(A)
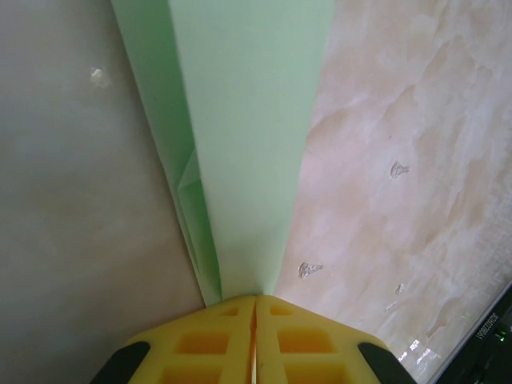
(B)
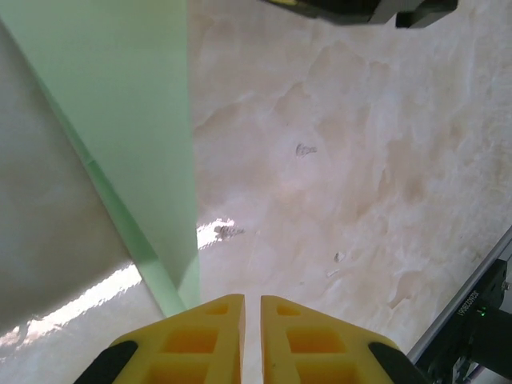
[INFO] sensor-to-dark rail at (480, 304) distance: 329 mm
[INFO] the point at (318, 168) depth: 158 mm
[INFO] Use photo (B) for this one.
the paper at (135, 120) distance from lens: 101 mm
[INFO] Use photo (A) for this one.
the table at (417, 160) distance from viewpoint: 127 mm
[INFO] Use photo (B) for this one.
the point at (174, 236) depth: 118 mm
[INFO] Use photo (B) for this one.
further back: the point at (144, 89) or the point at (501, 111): the point at (501, 111)
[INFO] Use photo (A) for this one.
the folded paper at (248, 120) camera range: 65 mm
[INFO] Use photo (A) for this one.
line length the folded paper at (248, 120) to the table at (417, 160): 93 mm
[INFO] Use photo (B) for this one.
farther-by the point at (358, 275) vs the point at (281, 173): 56 mm
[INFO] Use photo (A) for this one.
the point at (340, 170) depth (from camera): 99 mm
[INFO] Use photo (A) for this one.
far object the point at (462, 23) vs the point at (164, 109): the point at (462, 23)
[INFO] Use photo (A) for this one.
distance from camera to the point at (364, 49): 88 mm
